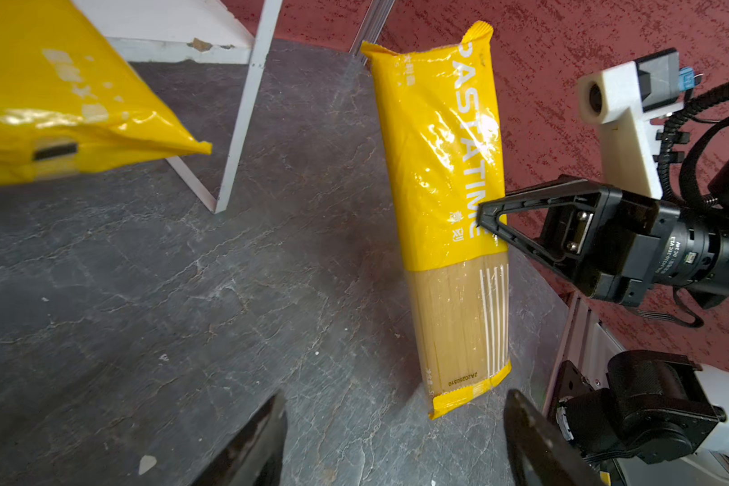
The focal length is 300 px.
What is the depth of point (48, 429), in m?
0.171
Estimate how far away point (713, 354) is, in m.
0.541
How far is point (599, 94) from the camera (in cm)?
20.8
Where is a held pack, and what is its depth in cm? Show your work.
Location: (444, 154)
Opposite edges: (429, 50), (492, 388)
Size in pixels = √((492 - 429)² + (388 - 50)²) = 344 px
True size ≈ 24.7 cm
Distance from the camera = focal length × true size / size in pixels = 300 × 24.7 / 344 = 21.5 cm
